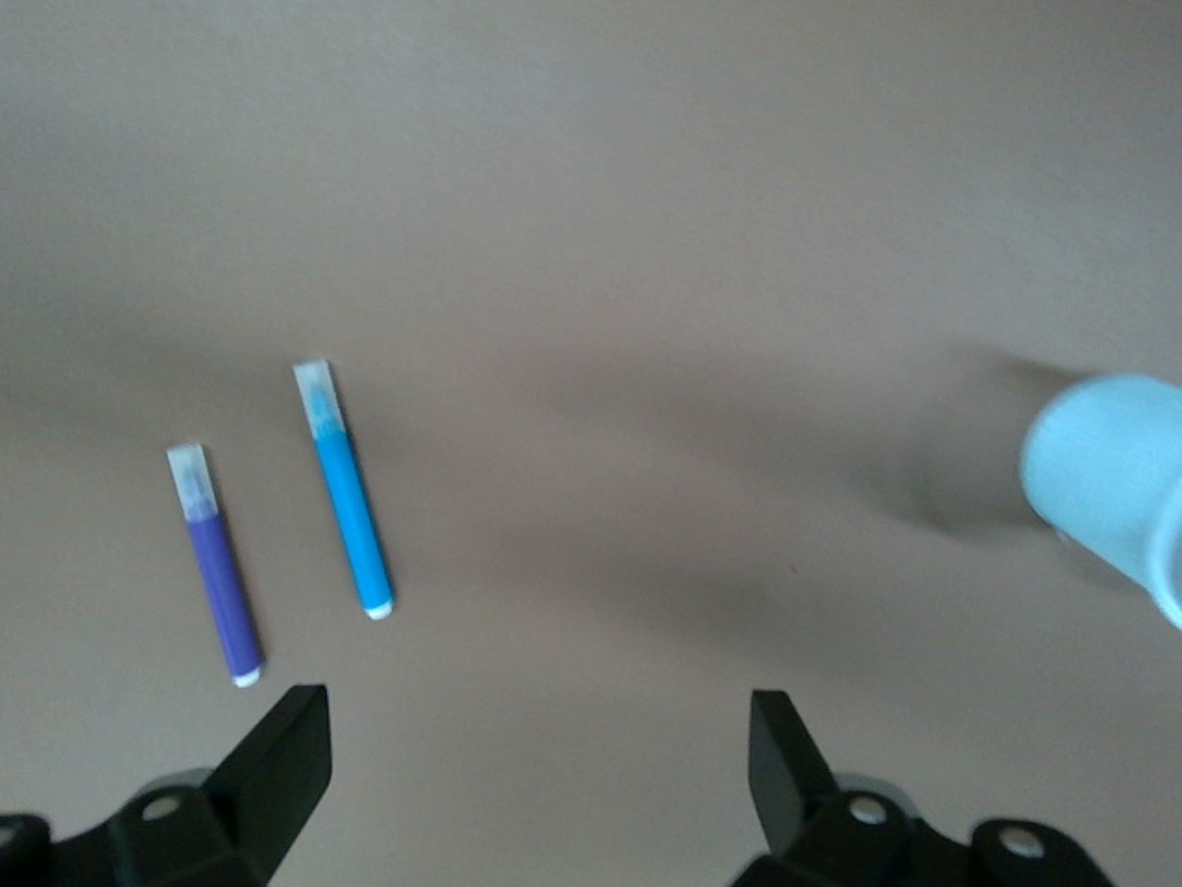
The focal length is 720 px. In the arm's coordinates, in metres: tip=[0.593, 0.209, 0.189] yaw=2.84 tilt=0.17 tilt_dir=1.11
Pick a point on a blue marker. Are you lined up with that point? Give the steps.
Blue marker: pixel (346, 490)
Spot straight below the gripper: (579, 460)
Offset right in the image ≈ -0.113 m
Offset up in the image ≈ -0.011 m
Image right, in the arm's axes = (cos(yaw), sin(yaw)) = (cos(2.84), sin(2.84)) = (-0.955, 0.297)
Image up, in the arm's axes = (-sin(yaw), cos(yaw)) = (-0.297, -0.955)
Move = offset right × image right + offset up × image up = -0.113 × (-0.955, 0.297) + (-0.011) × (-0.297, -0.955) = (0.111, -0.023) m
New position = tip + move = (0.593, 0.209) + (0.111, -0.023) = (0.704, 0.186) m
Length of the move = √(0.111² + (-0.023)²) = 0.113 m
Lined up (within 0.02 m)? 0.113 ≥ 0.02, so no
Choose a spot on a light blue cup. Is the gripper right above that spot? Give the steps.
Light blue cup: pixel (1116, 483)
Spot straight below the gripper: (579, 460)
Offset right in the image ≈ 0.214 m
Offset up in the image ≈ 0.009 m (as if seen from straight overhead; perspective puts the point's pixel below the landing spot)
Image right, in the arm's axes = (cos(yaw), sin(yaw)) = (cos(2.84), sin(2.84)) = (-0.955, 0.297)
Image up, in the arm's axes = (-sin(yaw), cos(yaw)) = (-0.297, -0.955)
Move = offset right × image right + offset up × image up = 0.214 × (-0.955, 0.297) + 0.009 × (-0.297, -0.955) = (-0.207, 0.055) m
New position = tip + move = (0.593, 0.209) + (-0.207, 0.055) = (0.386, 0.264) m
Length of the move = √((-0.207)² + 0.055²) = 0.214 m
Lined up (within 0.02 m)? 0.214 ≥ 0.02, so no
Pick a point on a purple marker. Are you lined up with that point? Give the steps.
Purple marker: pixel (217, 564)
Spot straight below the gripper: (579, 460)
Offset right in the image ≈ -0.183 m
Offset up in the image ≈ -0.049 m
Image right, in the arm's axes = (cos(yaw), sin(yaw)) = (cos(2.84), sin(2.84)) = (-0.955, 0.297)
Image up, in the arm's axes = (-sin(yaw), cos(yaw)) = (-0.297, -0.955)
Move = offset right × image right + offset up × image up = -0.183 × (-0.955, 0.297) + (-0.049) × (-0.297, -0.955) = (0.189, -0.008) m
New position = tip + move = (0.593, 0.209) + (0.189, -0.008) = (0.782, 0.201) m
Length of the move = √(0.189² + (-0.008)²) = 0.189 m
Lined up (within 0.02 m)? 0.189 ≥ 0.02, so no
